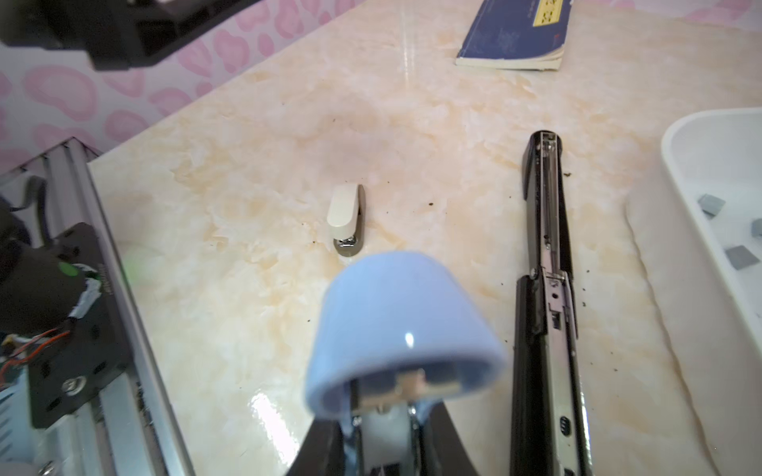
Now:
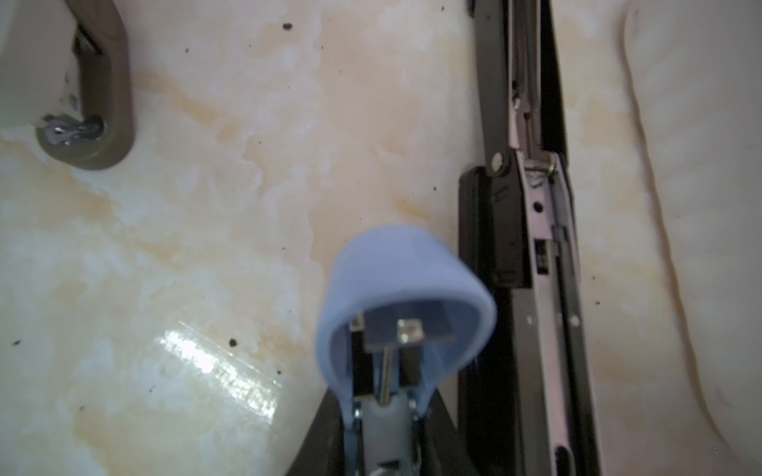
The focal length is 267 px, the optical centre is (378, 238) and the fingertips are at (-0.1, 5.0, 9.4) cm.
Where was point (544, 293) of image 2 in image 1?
[557, 338]
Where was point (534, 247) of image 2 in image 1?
[551, 314]
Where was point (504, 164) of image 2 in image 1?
[535, 273]
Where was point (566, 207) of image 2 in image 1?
[570, 297]
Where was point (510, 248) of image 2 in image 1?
[539, 314]
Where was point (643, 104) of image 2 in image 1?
[641, 251]
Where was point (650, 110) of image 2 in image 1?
[644, 255]
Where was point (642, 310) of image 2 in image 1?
[654, 383]
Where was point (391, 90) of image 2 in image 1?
[480, 234]
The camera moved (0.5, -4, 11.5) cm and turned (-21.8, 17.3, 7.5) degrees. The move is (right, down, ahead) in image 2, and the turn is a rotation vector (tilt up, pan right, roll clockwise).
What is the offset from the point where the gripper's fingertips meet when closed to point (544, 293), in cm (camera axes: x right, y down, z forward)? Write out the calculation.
In image 1: (557, 338)
Lens distortion: small
With the camera's turn undone = (557, 338) rotated by (21.8, -17.3, -7.5) degrees = (455, 211)
Disparity in x = 455 - 544 = -89 px
Pixels from centre = 455 - 378 = 77 px
Depth = (focal length · move right - pixels from centre · move ahead) / disparity = (267 · 0.5 - 77 · 11.5) / (-89) = (133.5 - 885.5) / (-89) = -752 / (-89) = 8.4 cm
Right of the camera = (x - centre x) · depth / focal length = (544 - 378) · 8.4 / 267 = 5.2 cm
Down from the camera = (y - centre y) · depth / focal length = (293 - 238) · 8.4 / 267 = 1.7 cm
From the fingertips = (right, down, depth) - fingertips = (5.2, 1.7, 8.4) - (-0.1, 5.0, 9.4) = (5.3, -3.3, -1.0) cm
Is that point where the fingertips would close? no
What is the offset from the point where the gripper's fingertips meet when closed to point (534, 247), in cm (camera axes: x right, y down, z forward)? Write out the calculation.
In image 1: (551, 314)
Lens distortion: small
With the camera's turn undone = (551, 314) rotated by (21.8, -17.3, -7.5) degrees = (451, 192)
Disparity in x = 451 - 534 = -83 px
Pixels from centre = 451 - 378 = 73 px
Depth = (focal length · move right - pixels from centre · move ahead) / disparity = (267 · 0.5 - 73 · 11.5) / (-83) = (133.5 - 839.5) / (-83) = -706 / (-83) = 8.5 cm
Right of the camera = (x - centre x) · depth / focal length = (534 - 378) · 8.5 / 267 = 5.0 cm
Down from the camera = (y - centre y) · depth / focal length = (247 - 238) · 8.5 / 267 = 0.3 cm
From the fingertips = (right, down, depth) - fingertips = (5.0, 0.3, 8.5) - (-0.1, 5.0, 9.4) = (5.1, -4.7, -0.9) cm
Is that point where the fingertips would close? no
